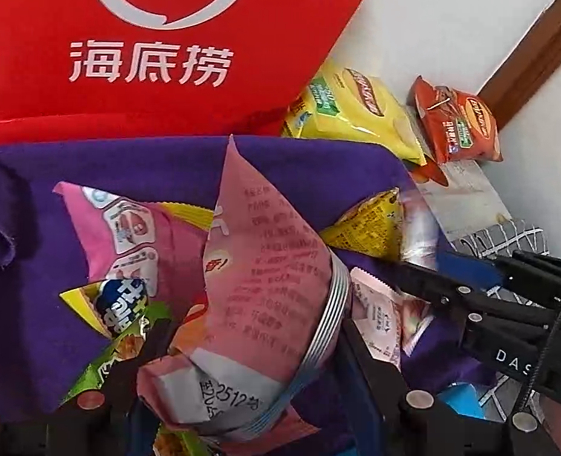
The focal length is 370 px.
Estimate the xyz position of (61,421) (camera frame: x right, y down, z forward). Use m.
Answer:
(-0.046, 0.041, 0.061)

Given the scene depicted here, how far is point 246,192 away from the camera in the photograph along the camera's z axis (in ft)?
0.365

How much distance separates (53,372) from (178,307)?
0.277 ft

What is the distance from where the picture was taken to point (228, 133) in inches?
10.11

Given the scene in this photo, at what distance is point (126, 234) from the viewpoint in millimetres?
143

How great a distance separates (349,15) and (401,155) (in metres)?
0.199

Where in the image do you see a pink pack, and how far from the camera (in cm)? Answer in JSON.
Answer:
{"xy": [262, 286], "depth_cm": 9.8}

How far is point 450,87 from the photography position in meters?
0.511

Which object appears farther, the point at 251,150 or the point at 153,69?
the point at 251,150

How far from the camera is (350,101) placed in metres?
0.337

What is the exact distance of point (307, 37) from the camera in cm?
20.8

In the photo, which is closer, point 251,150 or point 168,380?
point 168,380

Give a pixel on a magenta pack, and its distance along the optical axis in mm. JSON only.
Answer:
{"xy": [123, 231], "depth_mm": 143}

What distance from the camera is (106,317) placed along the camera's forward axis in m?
0.136

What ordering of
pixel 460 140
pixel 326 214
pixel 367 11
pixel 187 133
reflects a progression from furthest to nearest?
pixel 460 140 > pixel 367 11 > pixel 326 214 > pixel 187 133

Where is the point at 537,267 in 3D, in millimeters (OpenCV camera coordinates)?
(171, 25, 202)

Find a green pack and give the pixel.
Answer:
(116, 340)

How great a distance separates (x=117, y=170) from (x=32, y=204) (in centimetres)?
6.0

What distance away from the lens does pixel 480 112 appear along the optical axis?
0.493 meters

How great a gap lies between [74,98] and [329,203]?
0.664ft
